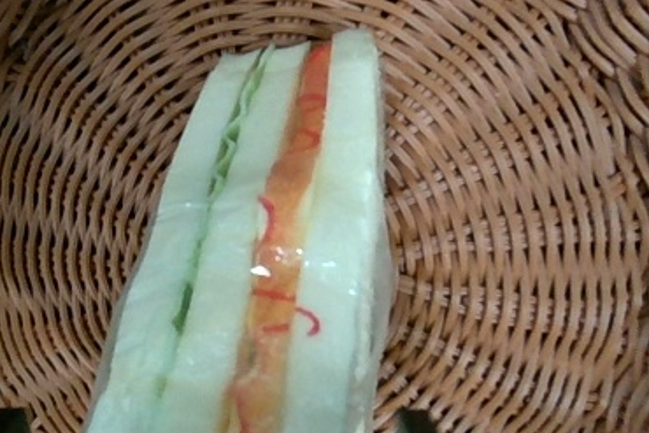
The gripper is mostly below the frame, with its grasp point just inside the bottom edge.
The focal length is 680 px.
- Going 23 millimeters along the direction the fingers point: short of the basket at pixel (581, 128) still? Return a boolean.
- True
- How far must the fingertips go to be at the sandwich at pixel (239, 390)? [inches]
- Estimated at 1.8 inches.
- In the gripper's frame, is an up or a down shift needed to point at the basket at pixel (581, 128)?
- It's up in the gripper's frame.
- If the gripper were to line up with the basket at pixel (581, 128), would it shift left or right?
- Confirmed: right.
